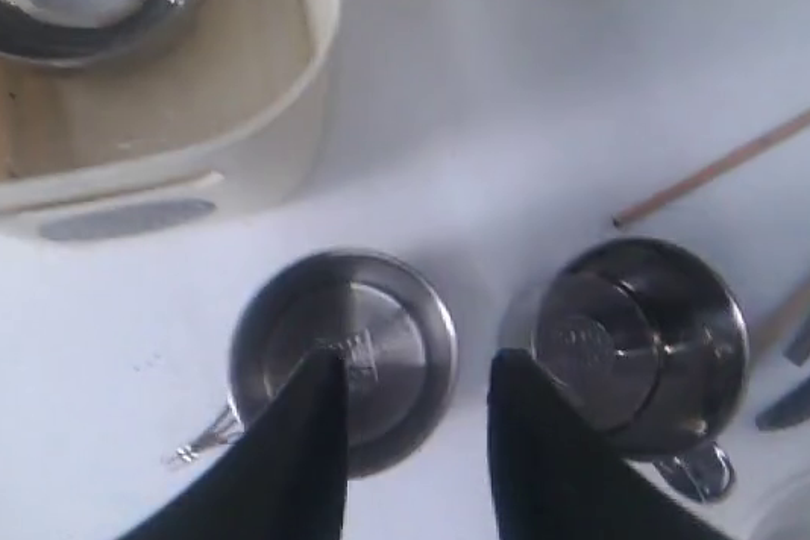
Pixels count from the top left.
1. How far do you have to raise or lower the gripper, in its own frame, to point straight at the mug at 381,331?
Down by 107mm.
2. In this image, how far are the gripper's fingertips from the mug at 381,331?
232mm.
